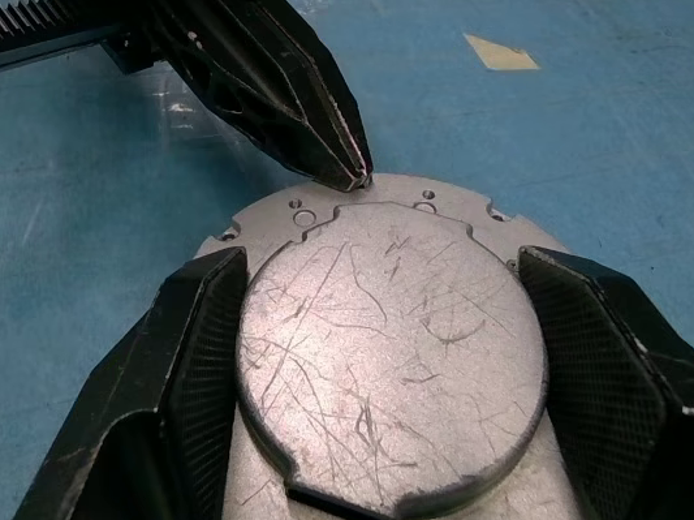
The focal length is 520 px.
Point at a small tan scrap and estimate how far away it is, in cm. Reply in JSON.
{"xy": [498, 52], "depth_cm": 23.8}
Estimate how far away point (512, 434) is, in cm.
7.5
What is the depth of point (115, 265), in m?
0.15
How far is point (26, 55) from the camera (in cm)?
12.7
